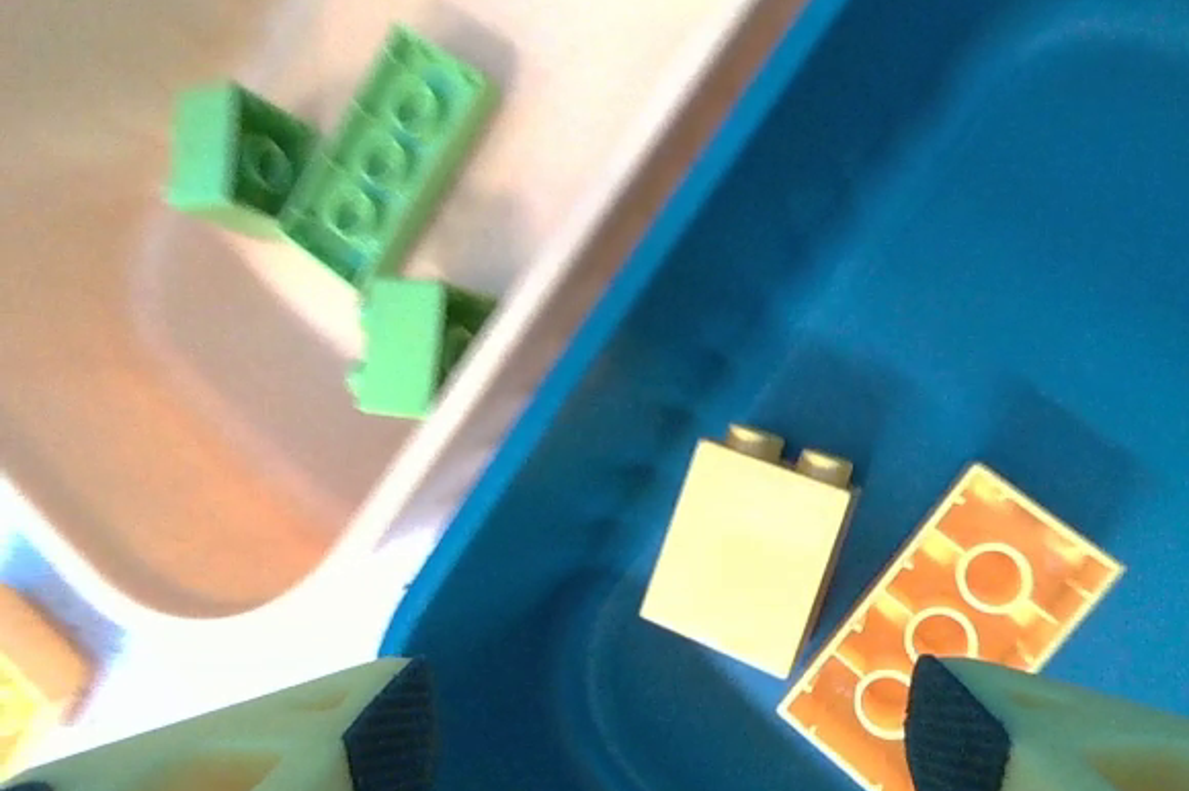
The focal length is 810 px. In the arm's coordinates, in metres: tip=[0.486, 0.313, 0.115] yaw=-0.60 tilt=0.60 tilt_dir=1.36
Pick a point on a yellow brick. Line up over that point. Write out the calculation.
Yellow brick: at (749, 556)
Going straight down, the gripper lands at: (754, 606)
Offset right in the image ≈ -0.001 m
Offset up in the image ≈ 0.010 m
Image right, in the arm's axes = (cos(yaw), sin(yaw)) = (cos(-0.60), sin(-0.60)) = (0.825, -0.565)
Image up, in the arm's axes = (-sin(yaw), cos(yaw)) = (0.565, 0.825)
Move = offset right * image right + offset up * image up = -0.001 * (0.825, -0.565) + 0.010 * (0.565, 0.825) = (0.005, 0.009) m
Target = tip + move = (0.486, 0.313) + (0.005, 0.009) = (0.491, 0.322) m
Distance to move = sqrt(0.005^2 + 0.009^2) = 0.010 m
Lined up before moving (within 0.02 m)? 0.010 < 0.02, so yes
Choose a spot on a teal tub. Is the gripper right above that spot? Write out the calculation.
Teal tub: at (1067, 207)
Going straight down, the gripper lands at: (754, 606)
Offset right in the image ≈ 0.065 m
Offset up in the image ≈ 0.082 m
Image right, in the arm's axes = (cos(yaw), sin(yaw)) = (cos(-0.60), sin(-0.60)) = (0.825, -0.565)
Image up, in the arm's axes = (-sin(yaw), cos(yaw)) = (0.565, 0.825)
Move = offset right * image right + offset up * image up = 0.065 * (0.825, -0.565) + 0.082 * (0.565, 0.825) = (0.100, 0.031) m
Target = tip + move = (0.486, 0.313) + (0.100, 0.031) = (0.586, 0.344) m
Distance to move = sqrt(0.100^2 + 0.031^2) = 0.105 m
Lined up (within 0.02 m)? 0.105 >= 0.02, so no
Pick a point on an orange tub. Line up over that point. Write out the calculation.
Orange tub: at (208, 433)
Going straight down, the gripper lands at: (754, 606)
Offset right in the image ≈ -0.156 m
Offset up in the image ≈ 0.039 m
Image right, in the arm's axes = (cos(yaw), sin(yaw)) = (cos(-0.60), sin(-0.60)) = (0.825, -0.565)
Image up, in the arm's axes = (-sin(yaw), cos(yaw)) = (0.565, 0.825)
Move = offset right * image right + offset up * image up = -0.156 * (0.825, -0.565) + 0.039 * (0.565, 0.825) = (-0.107, 0.120) m
Target = tip + move = (0.486, 0.313) + (-0.107, 0.120) = (0.379, 0.433) m
Distance to move = sqrt((-0.107)^2 + 0.120^2) = 0.161 m
Lined up before moving (within 0.02 m)? 0.161 >= 0.02, so no
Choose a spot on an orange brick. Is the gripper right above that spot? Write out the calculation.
Orange brick: at (954, 626)
Going straight down, the gripper lands at: (754, 606)
Offset right in the image ≈ 0.037 m
Offset up in the image ≈ -0.003 m
Image right, in the arm's axes = (cos(yaw), sin(yaw)) = (cos(-0.60), sin(-0.60)) = (0.825, -0.565)
Image up, in the arm's axes = (-sin(yaw), cos(yaw)) = (0.565, 0.825)
Move = offset right * image right + offset up * image up = 0.037 * (0.825, -0.565) + (-0.003) * (0.565, 0.825) = (0.029, -0.023) m
Target = tip + move = (0.486, 0.313) + (0.029, -0.023) = (0.515, 0.290) m
Distance to move = sqrt(0.029^2 + (-0.023)^2) = 0.037 m
Lined up (within 0.02 m)? 0.037 >= 0.02, so no
